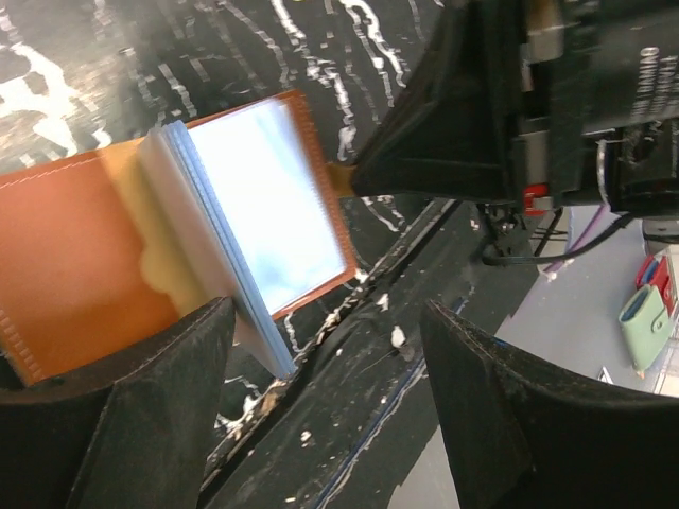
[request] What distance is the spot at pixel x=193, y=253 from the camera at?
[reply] 167 mm
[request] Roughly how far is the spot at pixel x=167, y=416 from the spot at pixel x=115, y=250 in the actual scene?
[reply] 96 mm
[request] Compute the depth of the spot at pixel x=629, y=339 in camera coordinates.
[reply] 562 mm
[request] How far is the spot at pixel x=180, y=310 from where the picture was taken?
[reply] 178 mm
